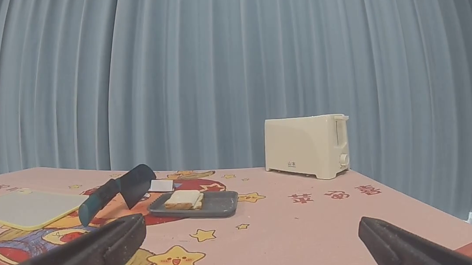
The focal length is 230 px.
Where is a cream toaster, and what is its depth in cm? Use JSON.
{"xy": [311, 146], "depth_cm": 56.0}
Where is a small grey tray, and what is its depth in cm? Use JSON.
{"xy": [217, 204], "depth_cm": 38.8}
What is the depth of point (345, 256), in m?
0.214
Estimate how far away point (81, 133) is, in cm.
120.9
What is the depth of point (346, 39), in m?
1.258
